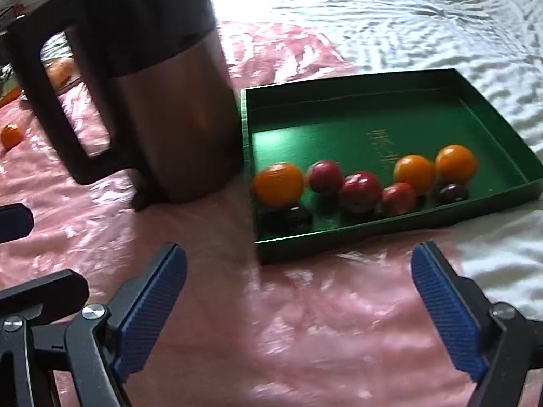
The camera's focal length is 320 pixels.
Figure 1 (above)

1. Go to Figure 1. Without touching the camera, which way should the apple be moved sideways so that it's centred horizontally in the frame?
left
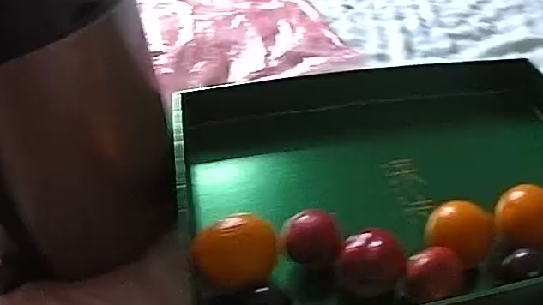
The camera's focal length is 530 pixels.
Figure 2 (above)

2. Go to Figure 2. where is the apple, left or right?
right
